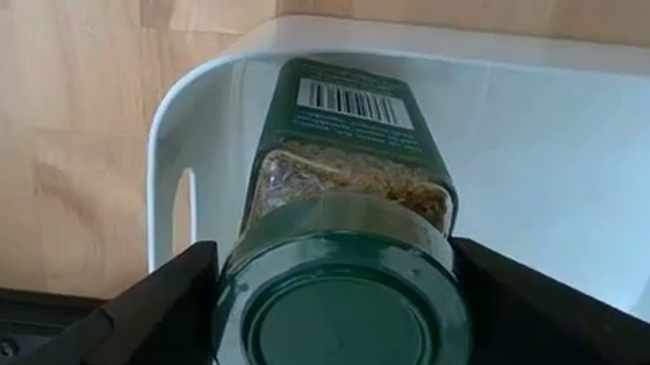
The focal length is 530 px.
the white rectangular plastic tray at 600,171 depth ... 20.2cm
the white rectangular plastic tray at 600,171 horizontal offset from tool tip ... 11.4cm to the right
